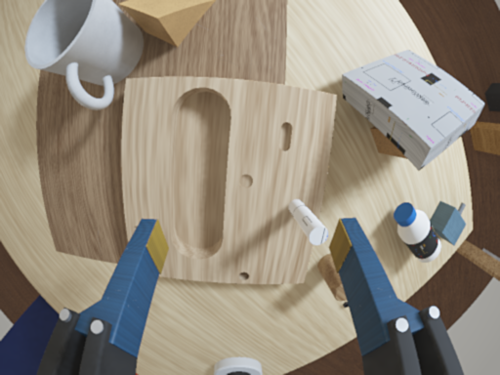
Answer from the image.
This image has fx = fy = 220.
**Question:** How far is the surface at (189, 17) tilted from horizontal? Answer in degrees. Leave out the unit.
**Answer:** 90

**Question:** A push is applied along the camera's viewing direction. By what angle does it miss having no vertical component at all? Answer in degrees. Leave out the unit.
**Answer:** 75

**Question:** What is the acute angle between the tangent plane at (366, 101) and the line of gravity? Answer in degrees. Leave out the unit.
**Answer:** 0

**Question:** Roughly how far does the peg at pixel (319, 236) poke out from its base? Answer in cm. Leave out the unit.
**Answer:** 6

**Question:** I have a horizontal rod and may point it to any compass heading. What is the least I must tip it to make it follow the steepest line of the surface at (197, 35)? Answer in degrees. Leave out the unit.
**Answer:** 0

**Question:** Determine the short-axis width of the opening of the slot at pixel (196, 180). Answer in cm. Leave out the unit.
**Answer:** 5

